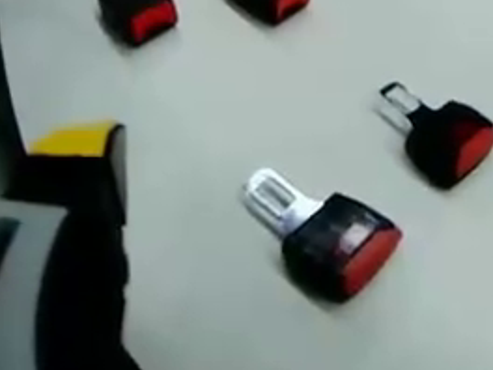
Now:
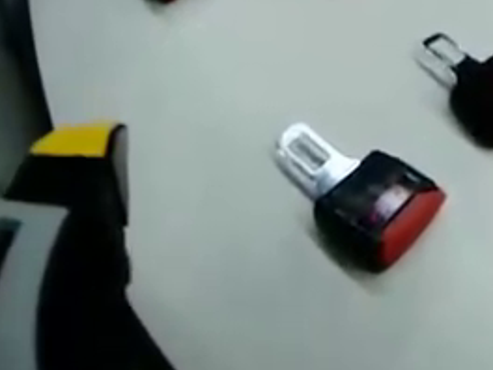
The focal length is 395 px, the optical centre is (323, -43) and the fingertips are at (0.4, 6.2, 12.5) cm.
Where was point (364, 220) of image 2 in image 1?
[329, 255]
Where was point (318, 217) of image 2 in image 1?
[285, 253]
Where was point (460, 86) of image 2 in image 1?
[415, 133]
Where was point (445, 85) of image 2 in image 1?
[401, 131]
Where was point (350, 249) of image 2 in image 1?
[314, 282]
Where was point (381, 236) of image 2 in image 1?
[344, 270]
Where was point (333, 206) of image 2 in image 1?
[300, 243]
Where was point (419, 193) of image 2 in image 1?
[378, 231]
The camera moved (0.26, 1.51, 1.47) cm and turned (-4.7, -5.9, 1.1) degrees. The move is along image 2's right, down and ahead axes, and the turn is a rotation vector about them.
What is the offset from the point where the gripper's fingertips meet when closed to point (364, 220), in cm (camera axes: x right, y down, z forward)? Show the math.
In image 1: (329, 255)
Lens distortion: too large to triangulate
Depth ≈ 13.7 cm
Right of the camera ≈ 1.7 cm
Down from the camera ≈ 10.9 cm
Offset = (right, down, depth) - fingertips = (1.7, 10.9, 13.7) - (0.4, 6.2, 12.5) = (1.3, 4.7, 1.2) cm
Between the fingers? no
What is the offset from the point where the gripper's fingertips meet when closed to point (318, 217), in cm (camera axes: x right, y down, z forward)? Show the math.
In image 1: (285, 253)
Lens distortion: too large to triangulate
Depth ≈ 15.0 cm
Right of the camera ≈ -0.2 cm
Down from the camera ≈ 11.8 cm
Offset = (right, down, depth) - fingertips = (-0.2, 11.8, 15.0) - (0.4, 6.2, 12.5) = (-0.6, 5.6, 2.5) cm
Between the fingers? no
